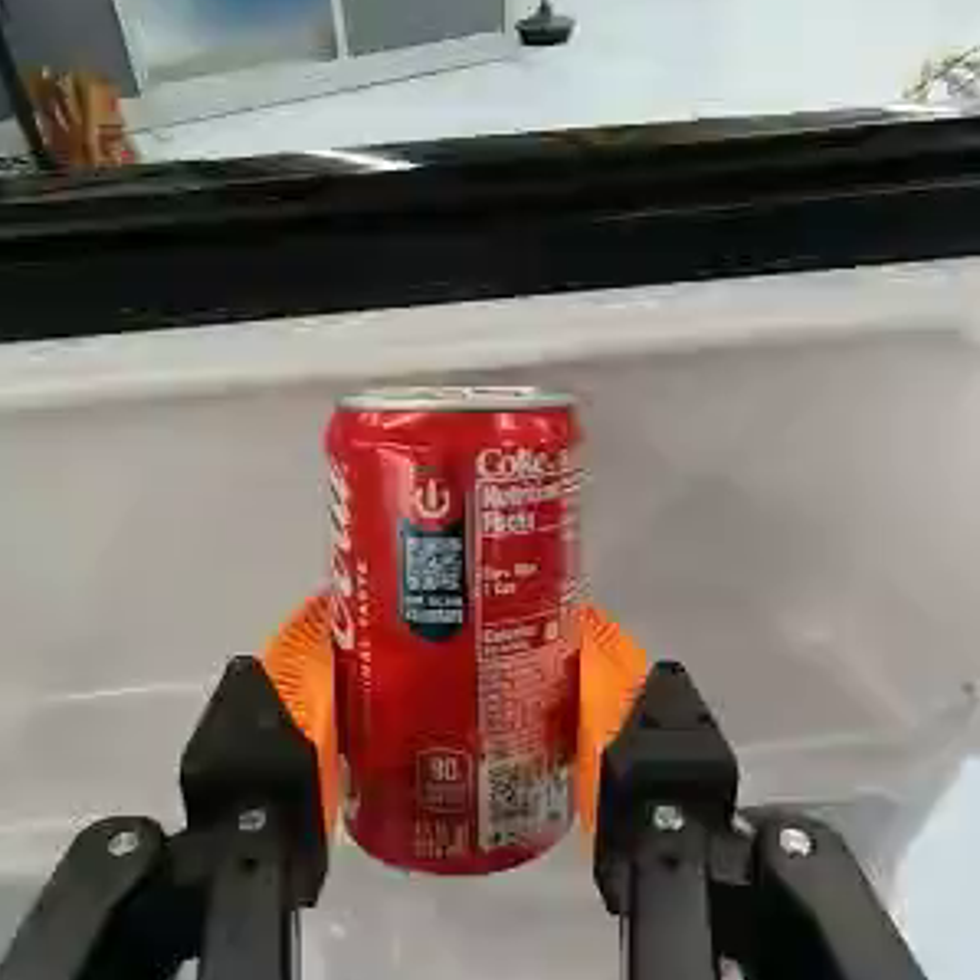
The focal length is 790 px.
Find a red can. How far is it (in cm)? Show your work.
Pixel: (453, 483)
Edges: (452, 388), (452, 873)
Size in the image = 873 - 388 = 485 px
True size ≈ 10.3 cm
Distance = focal length × true size / size in the image = 790 × 10.3 / 485 = 16.8 cm
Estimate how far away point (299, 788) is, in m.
0.132
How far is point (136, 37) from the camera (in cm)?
304.7
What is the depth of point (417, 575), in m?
0.158
